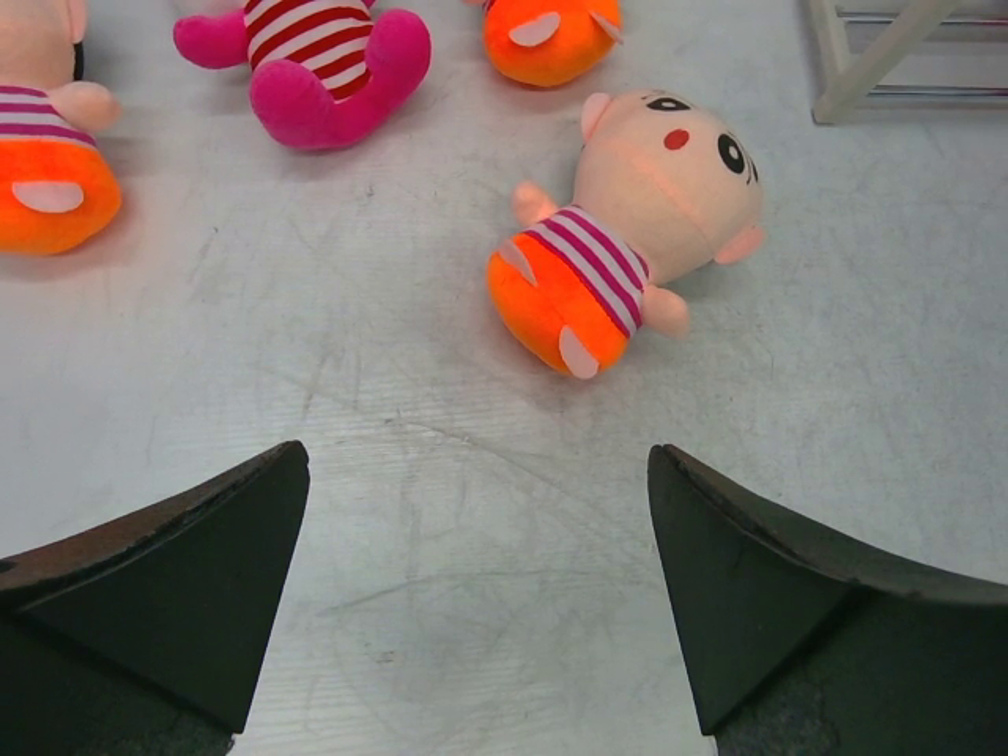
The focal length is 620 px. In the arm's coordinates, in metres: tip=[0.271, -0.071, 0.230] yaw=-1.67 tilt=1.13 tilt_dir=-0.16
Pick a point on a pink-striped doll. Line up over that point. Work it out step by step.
Pink-striped doll: at (334, 71)
Going straight down, the gripper lands at: (449, 502)
Error right in the picture ≈ -0.073 m
Error up in the picture ≈ 0.235 m
Picture right, in the arm's axes = (cos(yaw), sin(yaw)) = (cos(-1.67), sin(-1.67)) = (-0.099, -0.995)
Picture up, in the arm's axes = (-sin(yaw), cos(yaw)) = (0.995, -0.099)
Move = error right × picture right + error up × picture up = -0.073 × (-0.099, -0.995) + 0.235 × (0.995, -0.099) = (0.241, 0.049) m
Goal = tip + move = (0.271, -0.071) + (0.241, 0.049) = (0.512, -0.022) m
Length of the move = √(0.241² + 0.049²) = 0.246 m
Lined up already (within 0.02 m)? 0.246 ≥ 0.02, so no
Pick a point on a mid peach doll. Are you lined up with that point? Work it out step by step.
Mid peach doll: at (667, 203)
Going straight down, the gripper lands at: (449, 502)
Error right in the picture ≈ 0.104 m
Error up in the picture ≈ 0.145 m
Picture right, in the arm's axes = (cos(yaw), sin(yaw)) = (cos(-1.67), sin(-1.67)) = (-0.099, -0.995)
Picture up, in the arm's axes = (-sin(yaw), cos(yaw)) = (0.995, -0.099)
Move = error right × picture right + error up × picture up = 0.104 × (-0.099, -0.995) + 0.145 × (0.995, -0.099) = (0.134, -0.118) m
Goal = tip + move = (0.271, -0.071) + (0.134, -0.118) = (0.405, -0.189) m
Length of the move = √(0.134² + (-0.118)²) = 0.179 m
Lined up (within 0.02 m)? 0.179 ≥ 0.02, so no
